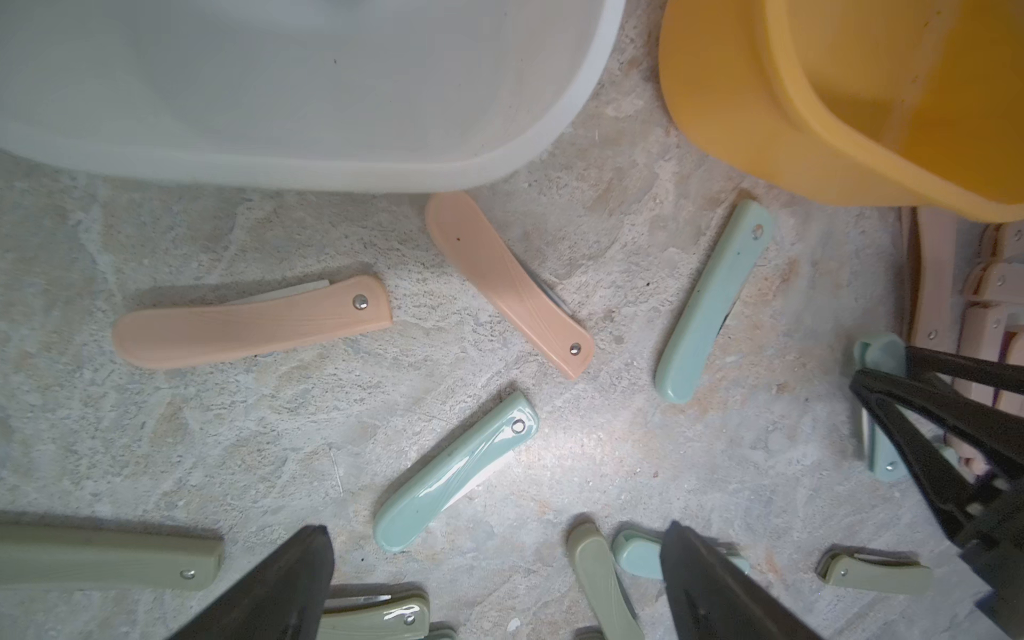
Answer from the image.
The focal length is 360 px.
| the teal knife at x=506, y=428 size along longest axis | 0.09 meters |
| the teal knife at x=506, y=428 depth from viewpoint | 0.17 meters |
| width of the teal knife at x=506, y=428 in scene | 0.02 meters |
